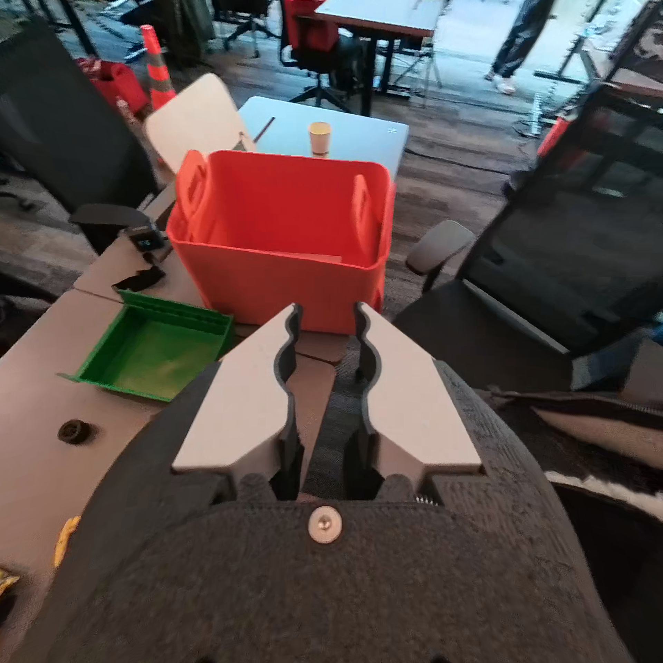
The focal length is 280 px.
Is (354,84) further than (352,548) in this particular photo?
Yes

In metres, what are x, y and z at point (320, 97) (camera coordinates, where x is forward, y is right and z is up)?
(2.472, -0.094, 2.082)

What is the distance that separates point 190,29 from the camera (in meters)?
2.395

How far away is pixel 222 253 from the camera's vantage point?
19.76 inches

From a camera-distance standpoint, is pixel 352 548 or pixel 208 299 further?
pixel 208 299

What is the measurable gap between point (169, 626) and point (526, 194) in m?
1.020

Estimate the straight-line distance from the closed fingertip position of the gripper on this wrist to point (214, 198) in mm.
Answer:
632

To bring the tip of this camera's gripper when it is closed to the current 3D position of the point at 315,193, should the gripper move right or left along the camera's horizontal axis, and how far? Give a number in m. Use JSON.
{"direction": "left", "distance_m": 0.040}

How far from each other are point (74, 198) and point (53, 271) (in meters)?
0.997

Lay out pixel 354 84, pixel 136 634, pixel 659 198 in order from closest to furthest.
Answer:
pixel 136 634, pixel 659 198, pixel 354 84

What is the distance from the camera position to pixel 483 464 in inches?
2.50

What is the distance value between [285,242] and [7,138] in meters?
0.845

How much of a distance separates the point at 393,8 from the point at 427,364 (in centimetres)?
284.2

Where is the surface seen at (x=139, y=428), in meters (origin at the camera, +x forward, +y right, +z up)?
(0.590, -0.407, -0.206)

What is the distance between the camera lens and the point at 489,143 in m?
2.524

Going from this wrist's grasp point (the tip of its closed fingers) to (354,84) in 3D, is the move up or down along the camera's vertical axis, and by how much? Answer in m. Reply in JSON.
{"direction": "up", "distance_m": 2.486}

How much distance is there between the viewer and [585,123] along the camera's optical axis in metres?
0.656

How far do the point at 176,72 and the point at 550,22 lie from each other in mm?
5420

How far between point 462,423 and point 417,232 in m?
2.054

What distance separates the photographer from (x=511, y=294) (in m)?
0.916

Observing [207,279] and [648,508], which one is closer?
[648,508]

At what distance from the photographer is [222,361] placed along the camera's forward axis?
3.68 inches

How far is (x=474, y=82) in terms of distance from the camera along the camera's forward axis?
3147mm

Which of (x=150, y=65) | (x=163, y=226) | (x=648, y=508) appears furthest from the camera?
(x=150, y=65)

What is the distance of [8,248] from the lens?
1.686 m

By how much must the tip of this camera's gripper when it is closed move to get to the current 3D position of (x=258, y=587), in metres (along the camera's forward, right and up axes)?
(-0.110, -0.011, -0.054)

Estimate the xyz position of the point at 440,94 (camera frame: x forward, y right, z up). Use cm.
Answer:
(296.2, 115.6, 252.8)
